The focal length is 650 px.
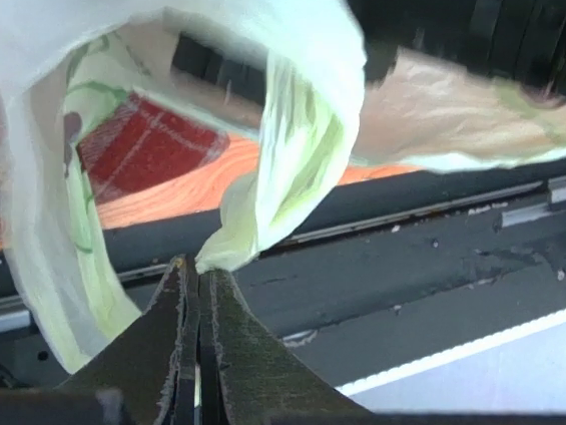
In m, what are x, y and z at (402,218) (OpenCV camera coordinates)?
(0.084, 0.004, 0.485)

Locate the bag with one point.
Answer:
(49, 6)

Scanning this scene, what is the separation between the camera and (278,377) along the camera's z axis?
0.281ft

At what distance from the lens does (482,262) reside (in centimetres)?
53.3

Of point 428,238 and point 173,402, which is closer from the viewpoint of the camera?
point 173,402

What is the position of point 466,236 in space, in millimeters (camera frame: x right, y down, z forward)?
(137, 18, 515)

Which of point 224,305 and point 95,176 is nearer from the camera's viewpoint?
point 224,305

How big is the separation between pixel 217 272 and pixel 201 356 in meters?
0.05

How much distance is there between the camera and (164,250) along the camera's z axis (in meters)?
0.39

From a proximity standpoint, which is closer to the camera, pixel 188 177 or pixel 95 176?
pixel 95 176

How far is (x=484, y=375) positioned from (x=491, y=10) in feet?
1.51

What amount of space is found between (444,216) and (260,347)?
1.375ft

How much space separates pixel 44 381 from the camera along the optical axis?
1.165 ft

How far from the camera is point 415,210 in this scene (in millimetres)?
492

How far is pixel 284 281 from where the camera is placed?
1.435ft

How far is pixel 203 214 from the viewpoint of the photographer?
0.40 meters

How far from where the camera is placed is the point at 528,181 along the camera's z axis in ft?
1.80

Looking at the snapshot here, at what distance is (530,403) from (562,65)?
1.721 feet
